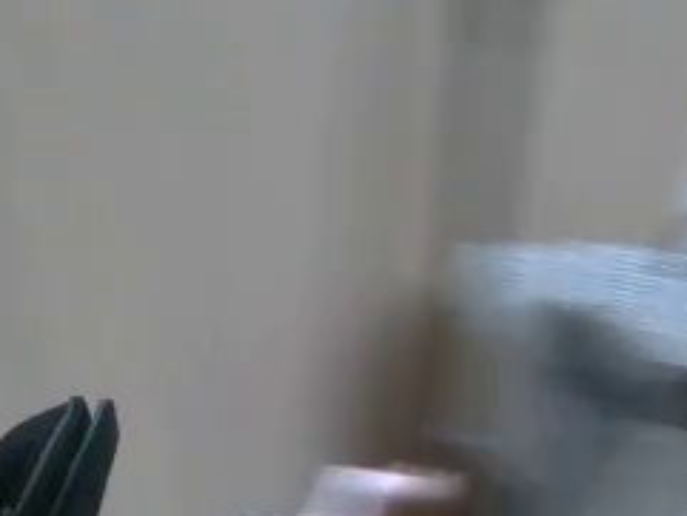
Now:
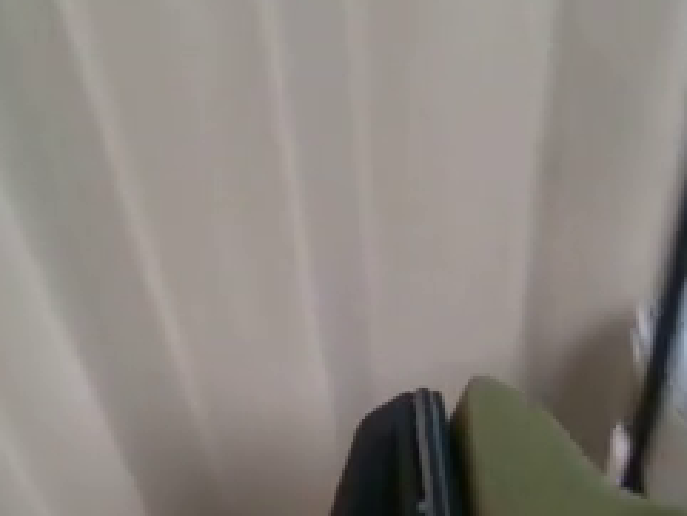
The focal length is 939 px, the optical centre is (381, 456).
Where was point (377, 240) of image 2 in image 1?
[204, 203]
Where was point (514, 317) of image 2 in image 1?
[335, 280]
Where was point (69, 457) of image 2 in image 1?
out of view
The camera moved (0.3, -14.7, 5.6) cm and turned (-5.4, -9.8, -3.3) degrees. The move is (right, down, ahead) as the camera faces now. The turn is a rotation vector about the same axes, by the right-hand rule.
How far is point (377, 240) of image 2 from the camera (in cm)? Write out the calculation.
Match in image 1: (204, 203)
Lens distortion: small
Corrected for the turn = (204, 203) rotated by (5.4, 9.8, 3.3) degrees = (381, 105)
Disparity in y = 105 − 240 = -135 px
Pixels from centre = 105 − 456 = -351 px
Depth = (focal length × move down − pixels from centre × move ahead) ÷ disparity = (939 × (-14.7) − (-351) × 5.6) ÷ (-135) = (-13803.3 − (-1965.6)) ÷ (-135) = -11837.7 ÷ (-135) = 87.7 cm
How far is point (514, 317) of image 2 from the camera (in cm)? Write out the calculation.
Match in image 1: (335, 280)
Lens distortion: small
Corrected for the turn = (335, 280) rotated by (5.4, 9.8, 3.3) degrees = (510, 187)
Disparity in y = 187 − 317 = -130 px
Pixels from centre = 187 − 456 = -269 px
Depth = (focal length × move down − pixels from centre × move ahead) ÷ disparity = (939 × (-14.7) − (-269) × 5.6) ÷ (-130) = (-13803.3 − (-1506.4)) ÷ (-130) = -12296.9 ÷ (-130) = 94.6 cm
